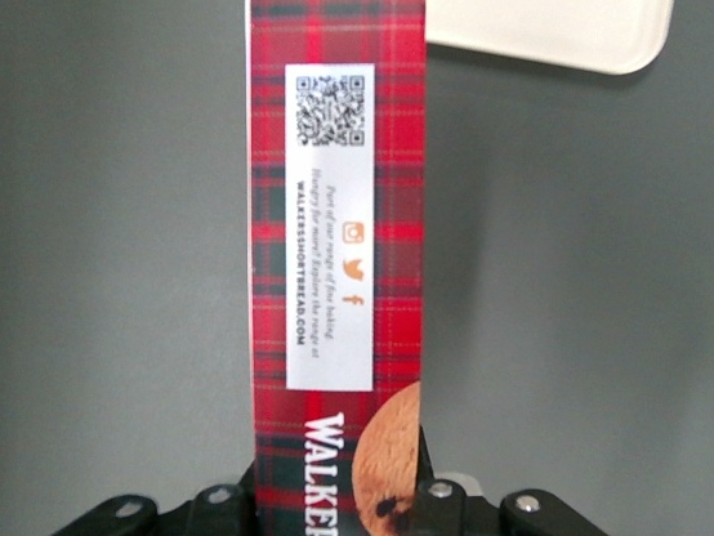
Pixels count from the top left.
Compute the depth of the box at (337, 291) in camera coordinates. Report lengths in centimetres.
11.3
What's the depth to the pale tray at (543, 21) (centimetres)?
37.2
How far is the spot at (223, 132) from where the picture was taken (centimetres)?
38.5
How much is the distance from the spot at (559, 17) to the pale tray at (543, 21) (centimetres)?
1.3
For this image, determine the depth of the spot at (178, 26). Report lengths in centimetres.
37.9
